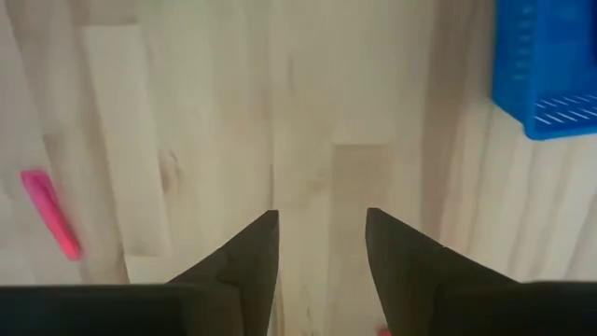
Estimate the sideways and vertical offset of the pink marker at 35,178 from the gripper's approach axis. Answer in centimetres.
22.7 centimetres to the left; 3.8 centimetres down
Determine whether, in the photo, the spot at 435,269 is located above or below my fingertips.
below
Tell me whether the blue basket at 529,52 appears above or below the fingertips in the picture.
above
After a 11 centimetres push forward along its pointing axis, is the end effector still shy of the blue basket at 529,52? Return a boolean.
false
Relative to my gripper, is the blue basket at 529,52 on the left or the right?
right
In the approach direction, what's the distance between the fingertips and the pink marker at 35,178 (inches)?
5.3 inches
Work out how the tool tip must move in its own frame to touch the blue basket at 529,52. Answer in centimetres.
11.6 centimetres to the right; 5.8 centimetres up; 7.8 centimetres forward
